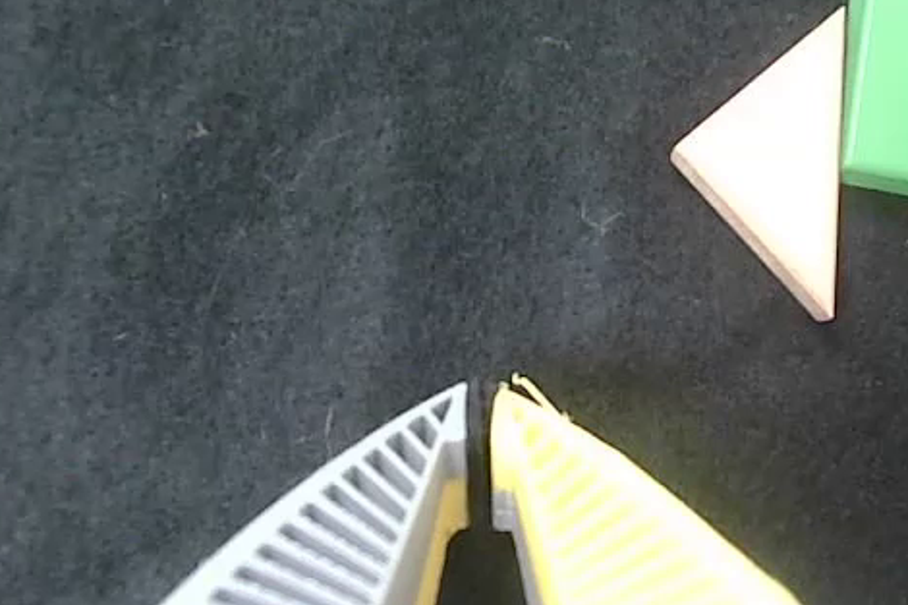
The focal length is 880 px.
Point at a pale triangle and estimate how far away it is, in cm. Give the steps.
Location: (779, 190)
Edge pixels: (671, 160), (837, 165)
Size in pixels = √((837 - 671)² + (165 - 160)²) = 166 px
Real size ≈ 2.6 cm
Depth = focal length · real size / size in pixels = 880 · 2.6 / 166 = 13.8 cm
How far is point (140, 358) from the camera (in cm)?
13.7
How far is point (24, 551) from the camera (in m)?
0.134
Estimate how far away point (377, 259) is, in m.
0.139
